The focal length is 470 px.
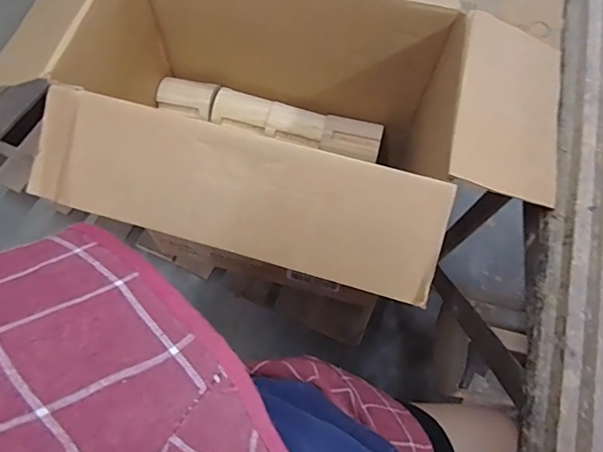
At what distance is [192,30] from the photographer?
0.754 metres

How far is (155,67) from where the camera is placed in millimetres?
773

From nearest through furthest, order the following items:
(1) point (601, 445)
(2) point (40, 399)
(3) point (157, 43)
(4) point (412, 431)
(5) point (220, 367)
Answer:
(2) point (40, 399)
(5) point (220, 367)
(1) point (601, 445)
(4) point (412, 431)
(3) point (157, 43)

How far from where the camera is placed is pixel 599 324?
0.429 meters

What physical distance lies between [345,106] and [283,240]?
0.390 m

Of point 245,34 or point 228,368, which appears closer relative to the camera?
point 228,368

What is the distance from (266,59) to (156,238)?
424 millimetres

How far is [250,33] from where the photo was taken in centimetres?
74.0

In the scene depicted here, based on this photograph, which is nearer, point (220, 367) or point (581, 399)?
point (220, 367)

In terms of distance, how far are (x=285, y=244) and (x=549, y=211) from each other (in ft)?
0.920

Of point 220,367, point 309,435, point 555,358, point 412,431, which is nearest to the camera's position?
point 220,367

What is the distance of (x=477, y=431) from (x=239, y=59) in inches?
25.25

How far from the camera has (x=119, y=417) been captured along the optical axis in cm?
13.0

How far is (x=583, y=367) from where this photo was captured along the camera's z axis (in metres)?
0.422

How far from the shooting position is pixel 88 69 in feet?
2.000

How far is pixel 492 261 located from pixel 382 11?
743 millimetres

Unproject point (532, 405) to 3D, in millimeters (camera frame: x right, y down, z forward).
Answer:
(198, 150, 432)

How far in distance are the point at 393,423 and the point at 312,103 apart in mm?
535

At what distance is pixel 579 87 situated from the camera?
0.548 m

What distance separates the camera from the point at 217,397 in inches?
6.00

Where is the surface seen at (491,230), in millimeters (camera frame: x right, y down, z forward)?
(452, 4, 1144)

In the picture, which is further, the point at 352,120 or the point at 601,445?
the point at 352,120

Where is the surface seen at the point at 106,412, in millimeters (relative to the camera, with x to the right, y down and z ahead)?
(-51, 48, 130)
